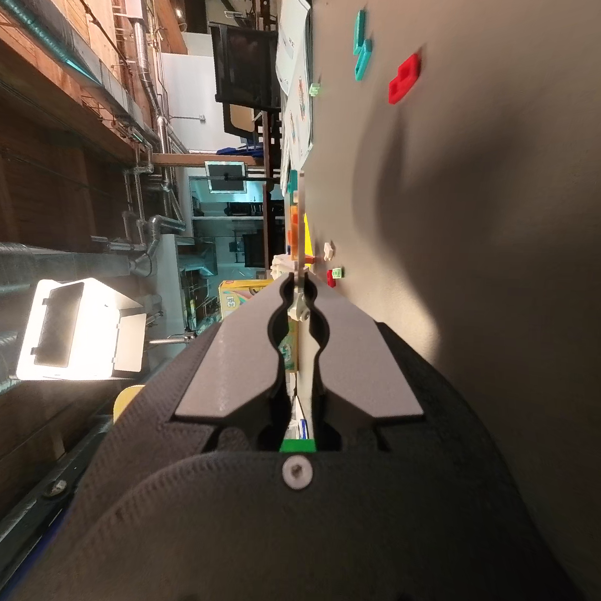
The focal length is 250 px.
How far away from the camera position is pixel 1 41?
2.20 metres

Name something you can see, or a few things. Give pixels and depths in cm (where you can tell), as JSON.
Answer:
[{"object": "partly built lego model", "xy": [297, 227], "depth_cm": 12.4}, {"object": "yellow box", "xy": [245, 295]}, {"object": "red brick", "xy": [405, 79], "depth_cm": 9.7}]

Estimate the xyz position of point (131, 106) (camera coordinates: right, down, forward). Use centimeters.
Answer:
(-257.8, -296.2, 385.7)

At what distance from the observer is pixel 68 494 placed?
1373mm

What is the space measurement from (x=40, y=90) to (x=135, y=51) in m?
3.15

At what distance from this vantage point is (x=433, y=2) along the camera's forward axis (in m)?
0.09

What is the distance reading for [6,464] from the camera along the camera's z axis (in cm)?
254.0

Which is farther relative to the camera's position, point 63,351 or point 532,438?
point 63,351

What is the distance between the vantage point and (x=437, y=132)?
0.09 m

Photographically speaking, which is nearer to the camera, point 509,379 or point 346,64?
point 509,379

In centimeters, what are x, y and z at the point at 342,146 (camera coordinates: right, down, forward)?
(3.1, -11.5, 18.8)

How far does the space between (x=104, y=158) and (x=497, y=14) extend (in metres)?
5.84

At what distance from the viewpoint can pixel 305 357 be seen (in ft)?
1.38

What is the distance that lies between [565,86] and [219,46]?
93.15 inches

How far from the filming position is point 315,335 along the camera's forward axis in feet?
0.36

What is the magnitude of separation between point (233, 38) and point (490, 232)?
2.41m

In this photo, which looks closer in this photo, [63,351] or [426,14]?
[426,14]

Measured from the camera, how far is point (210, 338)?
0.289 ft
